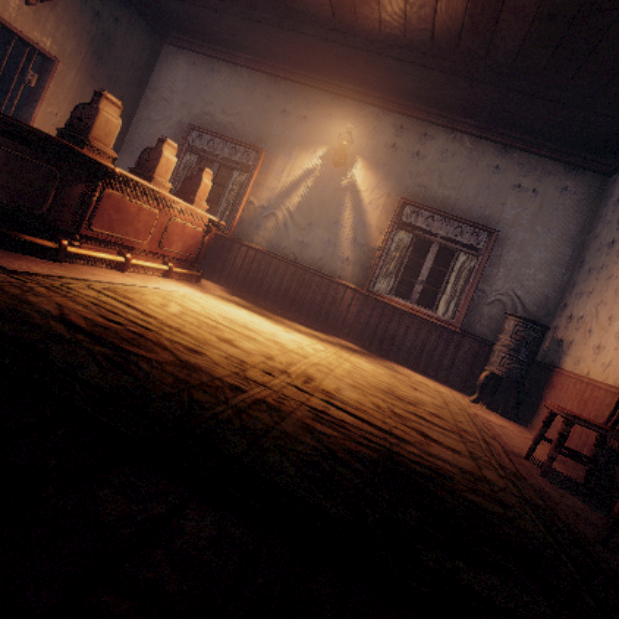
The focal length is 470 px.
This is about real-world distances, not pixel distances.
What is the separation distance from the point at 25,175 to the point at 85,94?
175 inches

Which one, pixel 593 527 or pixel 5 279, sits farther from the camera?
pixel 593 527

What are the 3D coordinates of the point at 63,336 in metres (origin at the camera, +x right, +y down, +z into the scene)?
(-1.13, 0.12, 2.12)

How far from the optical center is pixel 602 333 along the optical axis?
17.4ft

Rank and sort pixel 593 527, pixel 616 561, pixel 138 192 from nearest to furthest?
pixel 616 561
pixel 593 527
pixel 138 192

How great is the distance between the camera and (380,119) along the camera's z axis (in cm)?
756

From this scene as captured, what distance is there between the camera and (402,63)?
6285 millimetres

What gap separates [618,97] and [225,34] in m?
5.78

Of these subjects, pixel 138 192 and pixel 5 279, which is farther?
pixel 138 192

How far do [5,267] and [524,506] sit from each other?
11.1 feet

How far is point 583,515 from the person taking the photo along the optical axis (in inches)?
125

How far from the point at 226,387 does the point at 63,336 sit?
81 cm

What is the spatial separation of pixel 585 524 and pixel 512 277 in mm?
4783

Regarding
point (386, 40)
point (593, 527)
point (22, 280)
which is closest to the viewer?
point (22, 280)

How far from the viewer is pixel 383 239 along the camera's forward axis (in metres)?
7.46

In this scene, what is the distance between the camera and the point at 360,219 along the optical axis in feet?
25.0

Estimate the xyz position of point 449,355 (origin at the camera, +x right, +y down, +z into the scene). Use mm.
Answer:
(2097, 662, 7340)

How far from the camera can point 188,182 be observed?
6.32 m

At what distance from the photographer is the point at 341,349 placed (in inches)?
236

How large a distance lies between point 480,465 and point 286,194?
225 inches

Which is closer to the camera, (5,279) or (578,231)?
(5,279)

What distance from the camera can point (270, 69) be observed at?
783 centimetres

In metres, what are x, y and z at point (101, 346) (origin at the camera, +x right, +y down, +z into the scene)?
(-0.99, 0.17, 2.21)
